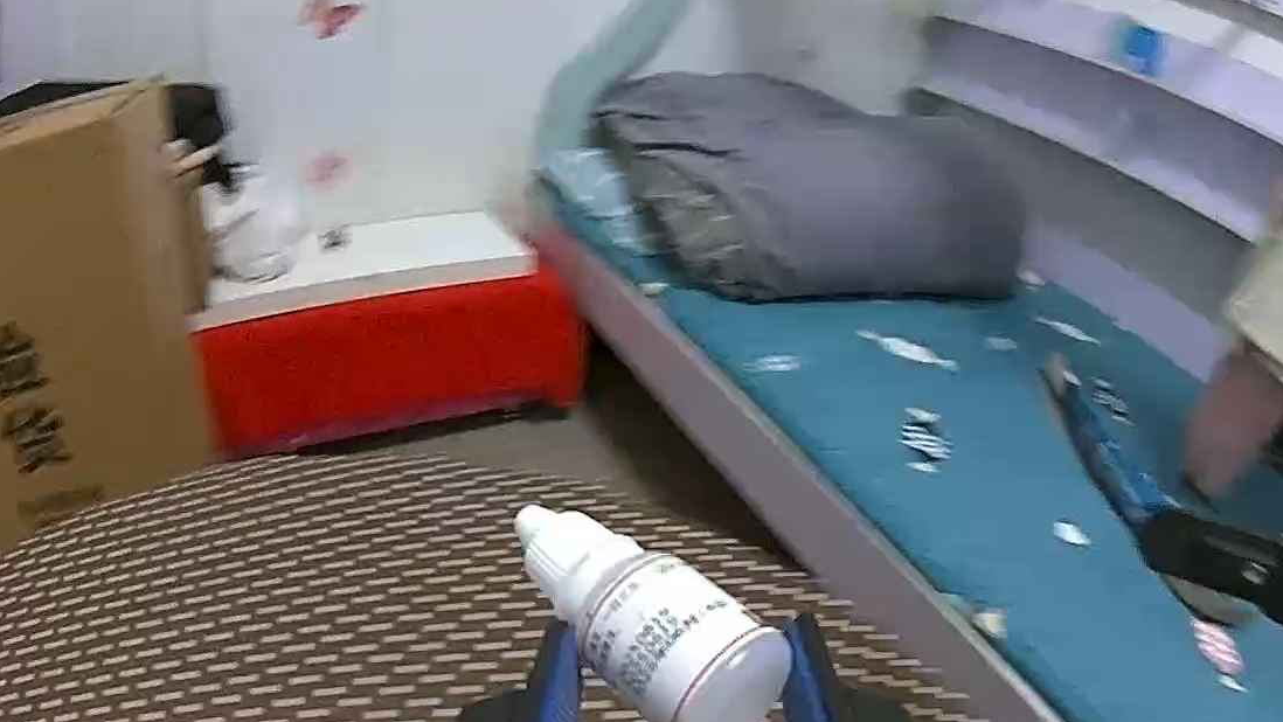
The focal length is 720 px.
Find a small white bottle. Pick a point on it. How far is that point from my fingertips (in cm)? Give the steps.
Where the fingertips would meet: at (673, 645), depth ≈ 13.1 cm
Small white bottle: at (667, 636), depth ≈ 10.8 cm
Forward = object depth − fingertip depth = 10.8 − 13.1 = -2.3 cm
Right of the fingertips ≈ -0.1 cm
Down from the fingertips ≈ -0.8 cm
Distance = √(forward² + right² + down²) = √((-2.3)² + (-0.1)² + (-0.8)²) = 2.4 cm
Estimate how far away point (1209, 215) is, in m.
1.227
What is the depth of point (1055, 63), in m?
1.512
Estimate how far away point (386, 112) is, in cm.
134.8
